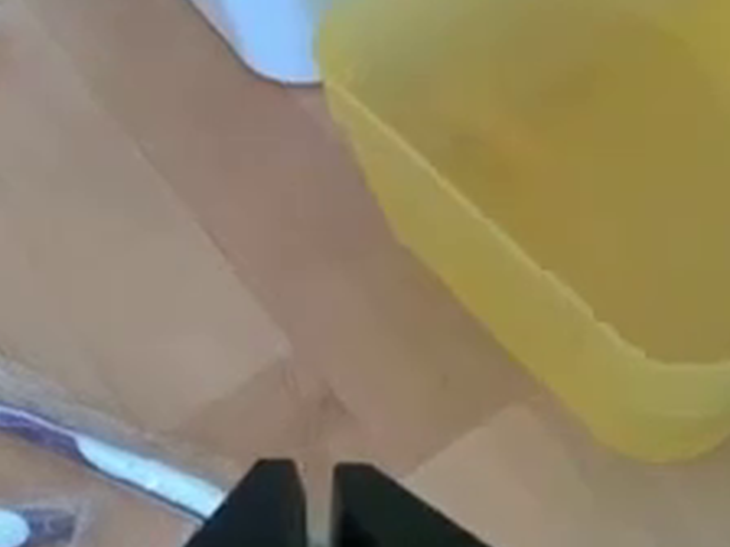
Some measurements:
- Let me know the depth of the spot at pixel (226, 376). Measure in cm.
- The depth is 28.1 cm.
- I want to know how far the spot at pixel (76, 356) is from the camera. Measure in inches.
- I'd say 11.4 in.
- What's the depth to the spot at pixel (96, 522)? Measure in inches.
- 10.3 in from the camera.
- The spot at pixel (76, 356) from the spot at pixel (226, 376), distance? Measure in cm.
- About 4.5 cm apart.
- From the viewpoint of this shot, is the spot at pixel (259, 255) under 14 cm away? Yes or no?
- no
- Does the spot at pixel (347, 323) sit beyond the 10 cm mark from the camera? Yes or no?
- yes
